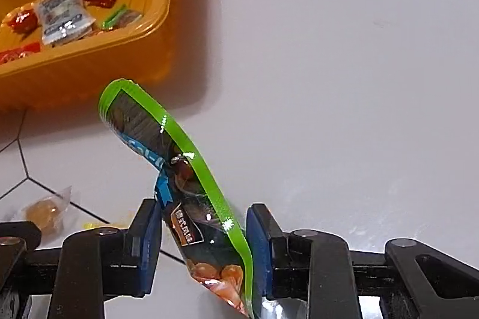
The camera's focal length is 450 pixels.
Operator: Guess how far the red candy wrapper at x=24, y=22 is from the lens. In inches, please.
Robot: approx. 16.2 in
